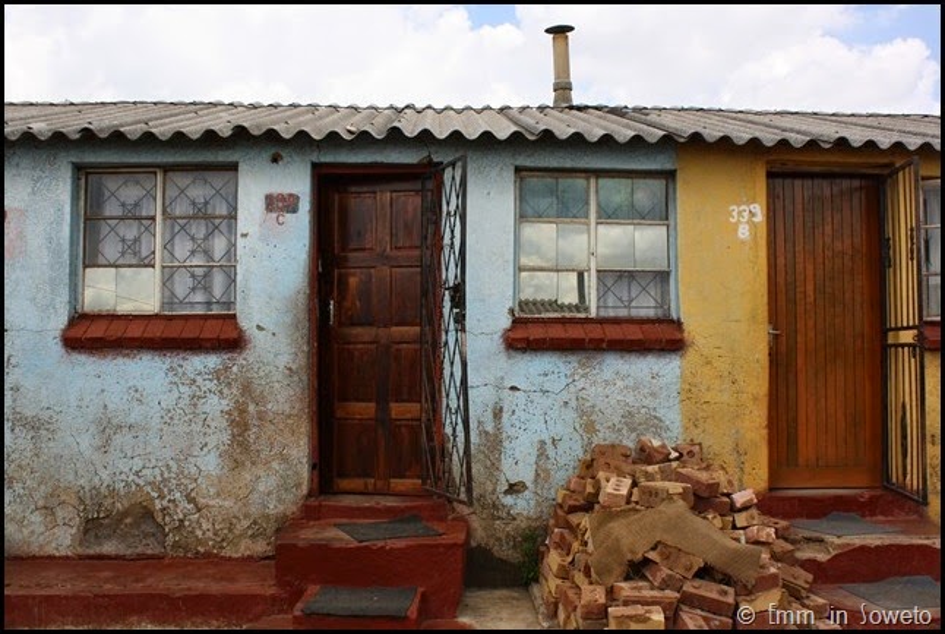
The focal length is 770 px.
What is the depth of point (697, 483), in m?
5.07
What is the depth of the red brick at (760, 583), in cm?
458.6
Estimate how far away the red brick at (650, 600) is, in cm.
442.6
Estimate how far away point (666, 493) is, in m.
4.94
